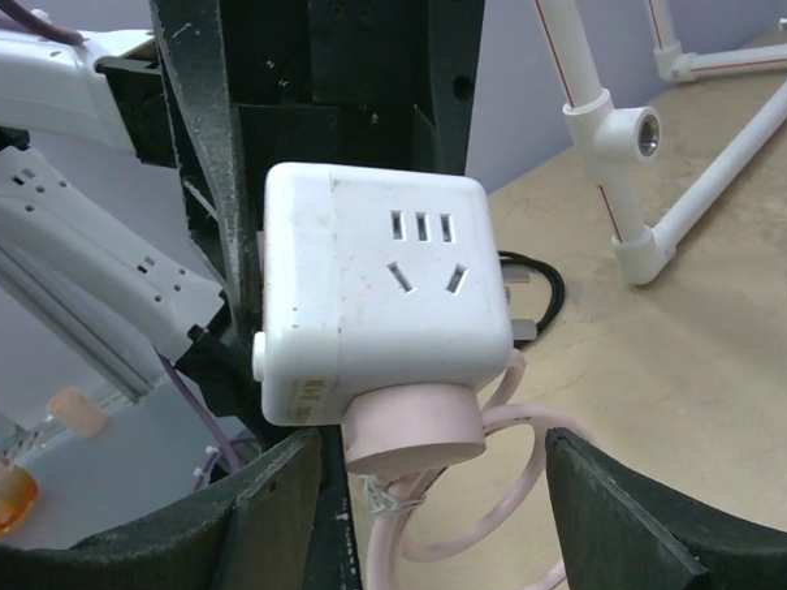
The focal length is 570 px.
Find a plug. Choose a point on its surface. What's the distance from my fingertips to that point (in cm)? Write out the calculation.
Where the fingertips would meet: at (433, 421), depth ≈ 14.8 cm
Plug: at (383, 341), depth ≈ 12.4 cm
Ahead = object depth - fingertip depth = 12.4 - 14.8 = -2.4 cm
Right of the fingertips ≈ -1.1 cm
Down from the fingertips ≈ -2.2 cm
Straight-line distance = √(ahead² + right² + down²) = √((-2.4)² + (-1.1)² + (-2.2)²) = 3.4 cm
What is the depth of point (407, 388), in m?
0.130
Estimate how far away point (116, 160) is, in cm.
66.8
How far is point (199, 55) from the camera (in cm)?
17.2
